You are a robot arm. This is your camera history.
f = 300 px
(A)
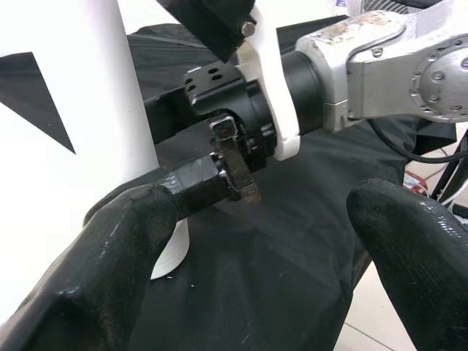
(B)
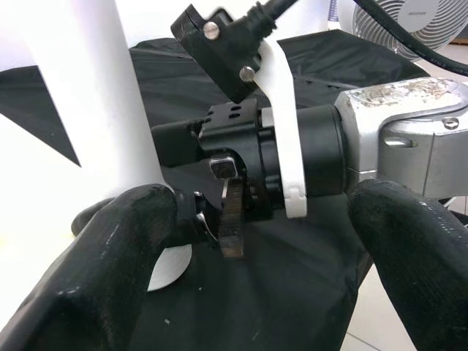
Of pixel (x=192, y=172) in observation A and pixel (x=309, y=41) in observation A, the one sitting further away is pixel (x=309, y=41) in observation A.
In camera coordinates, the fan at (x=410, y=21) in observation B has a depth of 43.8 cm.
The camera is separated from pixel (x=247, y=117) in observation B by 13.6 cm.
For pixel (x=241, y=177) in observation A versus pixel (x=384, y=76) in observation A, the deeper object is pixel (x=384, y=76) in observation A.
